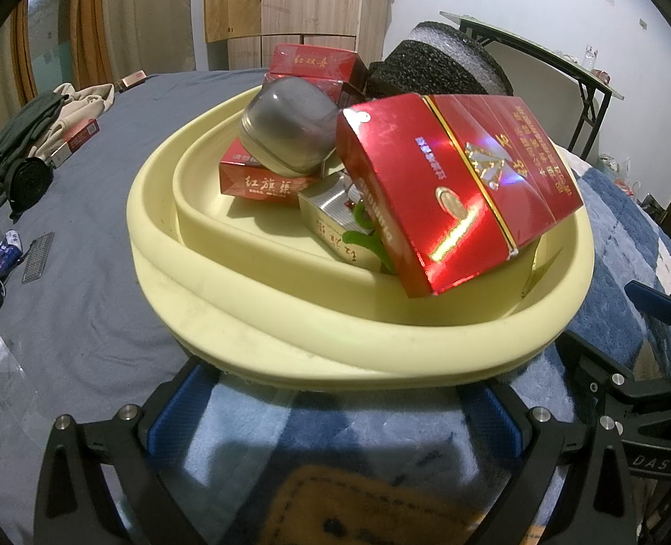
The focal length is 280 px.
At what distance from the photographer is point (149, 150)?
201mm

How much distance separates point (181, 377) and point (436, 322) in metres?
0.09

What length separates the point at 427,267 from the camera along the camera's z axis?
6.2cm

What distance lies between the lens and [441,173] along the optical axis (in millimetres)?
65

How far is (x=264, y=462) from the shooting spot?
0.08 m

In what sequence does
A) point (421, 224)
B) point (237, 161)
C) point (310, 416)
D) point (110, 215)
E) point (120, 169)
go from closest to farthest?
point (421, 224) < point (310, 416) < point (237, 161) < point (110, 215) < point (120, 169)

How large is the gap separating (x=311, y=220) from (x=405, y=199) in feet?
0.24

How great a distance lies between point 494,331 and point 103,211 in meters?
0.24

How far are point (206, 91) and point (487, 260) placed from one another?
389 mm

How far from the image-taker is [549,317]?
0.219ft

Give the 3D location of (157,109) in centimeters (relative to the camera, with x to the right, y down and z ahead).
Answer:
(-23.5, -21.7, 26.2)

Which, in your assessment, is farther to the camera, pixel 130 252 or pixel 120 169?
pixel 120 169

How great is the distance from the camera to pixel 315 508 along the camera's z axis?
6.7cm

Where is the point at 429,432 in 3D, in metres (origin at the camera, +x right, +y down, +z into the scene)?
(0.035, 0.059, 0.085)

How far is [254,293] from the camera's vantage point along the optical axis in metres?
0.07

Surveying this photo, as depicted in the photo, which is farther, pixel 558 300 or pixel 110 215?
pixel 110 215

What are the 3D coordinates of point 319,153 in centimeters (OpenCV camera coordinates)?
(-0.7, -5.1, 11.0)

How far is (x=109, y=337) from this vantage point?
98 mm

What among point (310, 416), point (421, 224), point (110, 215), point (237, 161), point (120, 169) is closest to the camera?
point (421, 224)

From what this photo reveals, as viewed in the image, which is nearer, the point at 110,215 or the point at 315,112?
the point at 315,112

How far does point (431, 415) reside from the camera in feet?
0.29

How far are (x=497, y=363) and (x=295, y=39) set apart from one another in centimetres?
196.9
